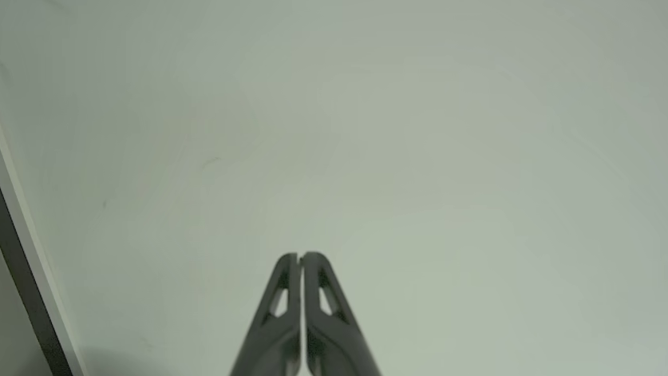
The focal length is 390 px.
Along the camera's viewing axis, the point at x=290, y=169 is 54 cm out.
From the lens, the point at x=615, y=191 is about 55 cm away.
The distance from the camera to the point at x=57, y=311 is 64 cm.
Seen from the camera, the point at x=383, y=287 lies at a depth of 65 cm.
